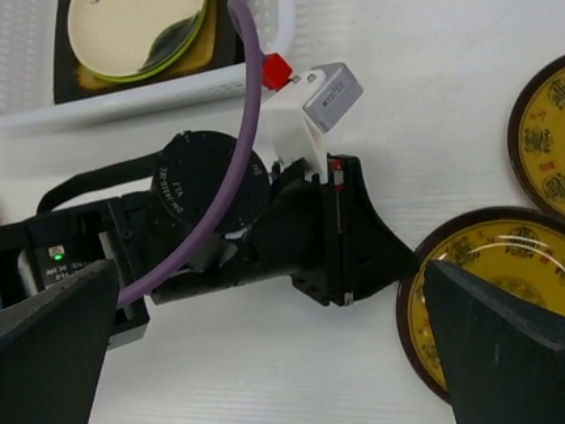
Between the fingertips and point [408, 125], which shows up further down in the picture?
the fingertips
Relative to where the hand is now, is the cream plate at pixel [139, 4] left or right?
left
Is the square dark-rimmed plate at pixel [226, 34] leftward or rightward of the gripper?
left
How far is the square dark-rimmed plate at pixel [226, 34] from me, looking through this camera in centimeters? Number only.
45.8
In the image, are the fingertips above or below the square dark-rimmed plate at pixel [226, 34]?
below
